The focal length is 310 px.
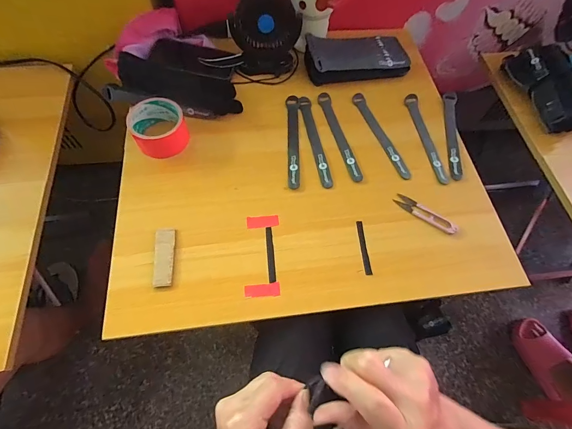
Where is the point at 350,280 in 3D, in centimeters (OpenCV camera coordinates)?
(9.3, 9.4, 44.0)

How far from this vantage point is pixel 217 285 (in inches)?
16.70

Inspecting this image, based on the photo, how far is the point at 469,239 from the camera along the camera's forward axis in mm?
473

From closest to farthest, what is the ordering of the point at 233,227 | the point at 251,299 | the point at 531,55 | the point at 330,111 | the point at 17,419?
the point at 251,299
the point at 233,227
the point at 330,111
the point at 531,55
the point at 17,419

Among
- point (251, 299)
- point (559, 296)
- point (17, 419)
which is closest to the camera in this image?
point (251, 299)

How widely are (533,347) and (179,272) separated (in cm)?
111.4

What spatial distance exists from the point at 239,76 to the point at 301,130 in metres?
0.174

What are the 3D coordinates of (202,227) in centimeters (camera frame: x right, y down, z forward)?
(-12.6, 2.0, 46.4)

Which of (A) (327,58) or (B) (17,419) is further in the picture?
(B) (17,419)

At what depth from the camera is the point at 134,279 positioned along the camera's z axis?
0.419 m

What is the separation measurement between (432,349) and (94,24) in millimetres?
1208

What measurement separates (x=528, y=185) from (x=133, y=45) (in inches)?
50.51

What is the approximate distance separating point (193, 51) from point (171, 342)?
783mm

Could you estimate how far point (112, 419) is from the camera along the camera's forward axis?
82.8 centimetres

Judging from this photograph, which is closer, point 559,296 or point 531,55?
point 531,55

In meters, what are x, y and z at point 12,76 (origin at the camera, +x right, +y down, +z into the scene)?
(-0.611, -0.309, 0.684)

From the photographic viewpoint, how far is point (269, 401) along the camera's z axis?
0.826 feet

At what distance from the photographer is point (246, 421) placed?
234 millimetres

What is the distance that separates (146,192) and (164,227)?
0.222 ft

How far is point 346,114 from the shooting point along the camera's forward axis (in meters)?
0.571

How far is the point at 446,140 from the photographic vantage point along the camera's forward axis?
1.840ft

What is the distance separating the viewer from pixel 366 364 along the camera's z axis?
242mm

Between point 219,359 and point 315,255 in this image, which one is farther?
point 219,359
